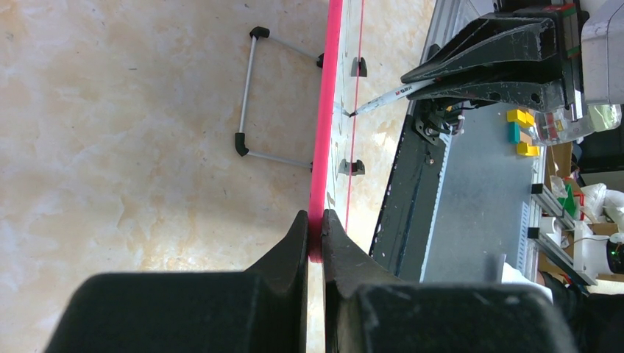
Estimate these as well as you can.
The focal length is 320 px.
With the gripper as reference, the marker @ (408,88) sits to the right.
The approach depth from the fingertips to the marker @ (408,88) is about 16.2 centimetres.
